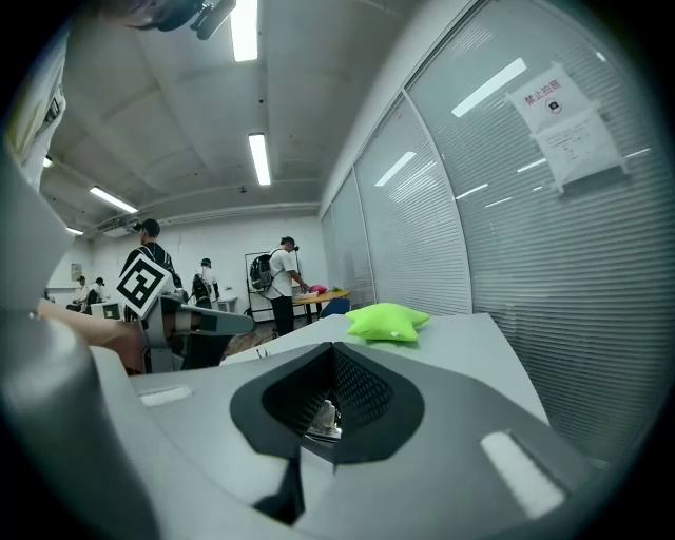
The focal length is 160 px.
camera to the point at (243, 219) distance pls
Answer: 3.52 metres
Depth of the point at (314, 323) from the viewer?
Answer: 1.01 metres
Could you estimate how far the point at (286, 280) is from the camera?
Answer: 2.03 metres
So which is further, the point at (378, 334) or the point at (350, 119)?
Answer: the point at (350, 119)
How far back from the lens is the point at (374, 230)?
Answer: 1.59 metres
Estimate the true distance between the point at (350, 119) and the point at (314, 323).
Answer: 2.37 metres
